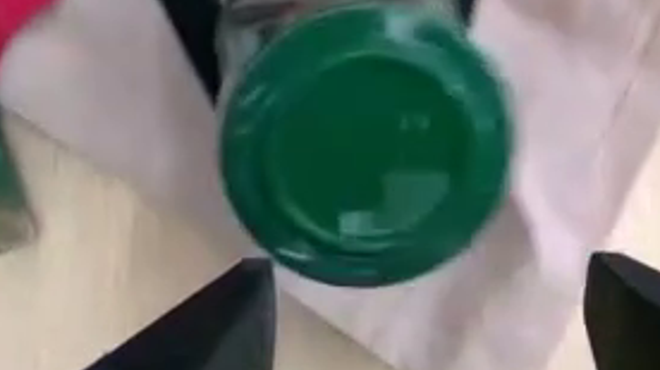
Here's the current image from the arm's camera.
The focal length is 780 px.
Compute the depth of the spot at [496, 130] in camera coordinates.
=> 9.9 centimeters.
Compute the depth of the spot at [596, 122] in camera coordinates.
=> 24.2 centimeters.
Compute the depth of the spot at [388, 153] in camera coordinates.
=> 9.9 centimeters.
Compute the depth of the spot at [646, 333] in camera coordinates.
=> 8.7 centimeters.
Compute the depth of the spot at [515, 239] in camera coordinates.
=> 23.7 centimeters.
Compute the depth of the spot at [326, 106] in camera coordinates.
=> 9.7 centimeters.
